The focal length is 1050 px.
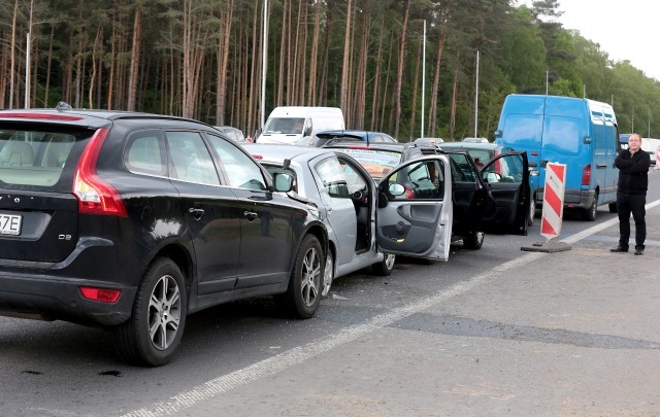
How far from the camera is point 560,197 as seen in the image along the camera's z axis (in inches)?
631

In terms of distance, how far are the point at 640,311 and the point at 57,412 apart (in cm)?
624

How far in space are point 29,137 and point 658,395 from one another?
4.22 metres

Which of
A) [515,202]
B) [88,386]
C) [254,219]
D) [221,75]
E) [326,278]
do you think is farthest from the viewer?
[221,75]

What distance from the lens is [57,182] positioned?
633 cm

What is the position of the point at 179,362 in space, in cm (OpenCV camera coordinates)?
(-101, 104, 702)

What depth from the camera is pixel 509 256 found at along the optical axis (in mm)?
14836

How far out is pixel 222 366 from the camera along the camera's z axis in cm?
696

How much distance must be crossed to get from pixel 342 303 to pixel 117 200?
13.3ft

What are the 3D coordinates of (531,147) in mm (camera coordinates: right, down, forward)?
(4174, -1260, 21672)

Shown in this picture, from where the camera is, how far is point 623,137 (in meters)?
71.6

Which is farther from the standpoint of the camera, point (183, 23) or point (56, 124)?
point (183, 23)

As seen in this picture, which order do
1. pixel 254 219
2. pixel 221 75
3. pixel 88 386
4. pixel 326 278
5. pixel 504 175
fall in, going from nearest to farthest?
pixel 88 386
pixel 254 219
pixel 326 278
pixel 504 175
pixel 221 75

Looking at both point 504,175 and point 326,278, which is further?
point 504,175

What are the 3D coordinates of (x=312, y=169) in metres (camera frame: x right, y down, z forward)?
(-0.17, -0.38, 10.20)

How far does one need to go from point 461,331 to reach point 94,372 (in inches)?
127

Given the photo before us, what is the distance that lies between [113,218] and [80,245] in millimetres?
251

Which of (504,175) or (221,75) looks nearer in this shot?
(504,175)

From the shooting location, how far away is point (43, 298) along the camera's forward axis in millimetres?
6238

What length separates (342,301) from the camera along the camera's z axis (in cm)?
1010

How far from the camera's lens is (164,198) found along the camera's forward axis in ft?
21.9

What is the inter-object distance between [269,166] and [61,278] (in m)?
4.13

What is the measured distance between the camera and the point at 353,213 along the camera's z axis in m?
10.7
